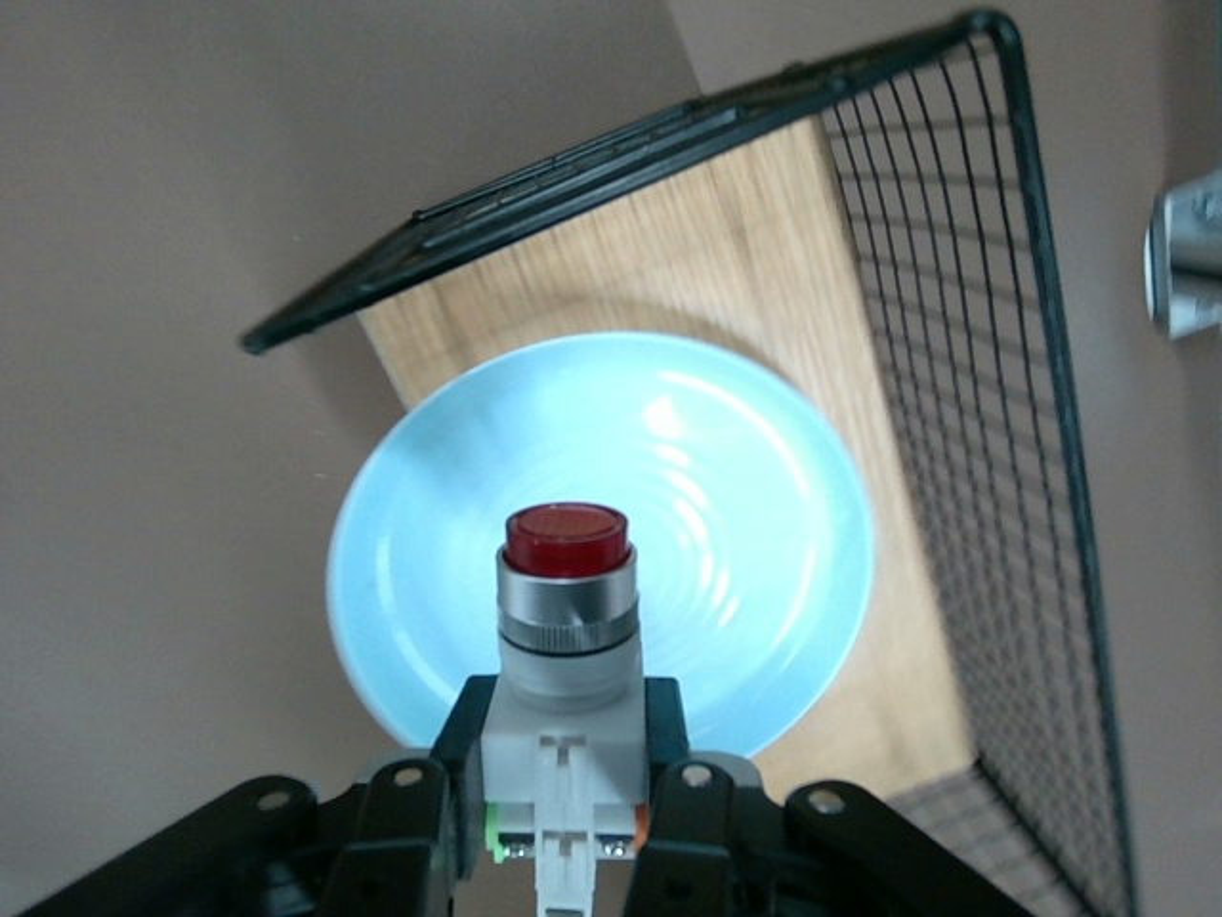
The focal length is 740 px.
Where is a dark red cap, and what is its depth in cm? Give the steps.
Location: (554, 539)
Edges: (506, 540), (627, 540)
Size in pixels = 627 - 506 = 121 px
Actual size ~ 2.2 cm
Distance = focal length * actual size / size in pixels = 740 * 2.2 / 121 = 13.5 cm
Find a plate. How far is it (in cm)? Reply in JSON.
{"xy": [673, 430], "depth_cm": 24.8}
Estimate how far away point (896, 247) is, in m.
0.23
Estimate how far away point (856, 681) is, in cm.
30.7
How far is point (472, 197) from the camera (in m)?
0.36
